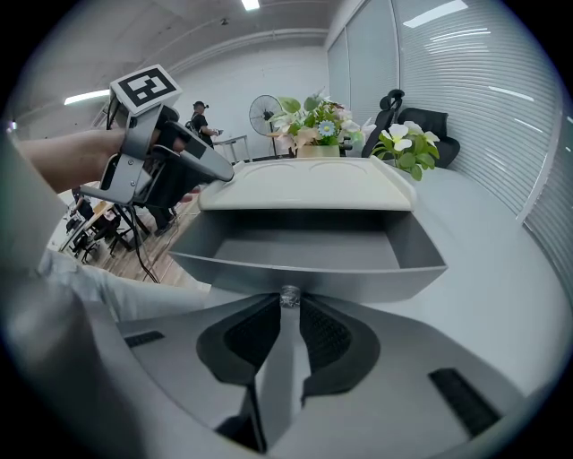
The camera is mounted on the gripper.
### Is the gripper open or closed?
Nearly closed

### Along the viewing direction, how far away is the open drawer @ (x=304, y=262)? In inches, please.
5.9 inches

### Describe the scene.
A gripper is at the front of a small grey drawer that is pulled out of a white-topped unit on a white table. Flowers stand behind it, and a hand on the left holds another gripper device with a black-and-white marker. Farther back are a fan, black office chairs and a person in a dark cap.

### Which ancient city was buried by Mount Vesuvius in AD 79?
Pompeii

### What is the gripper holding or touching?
A small clear drawer knob

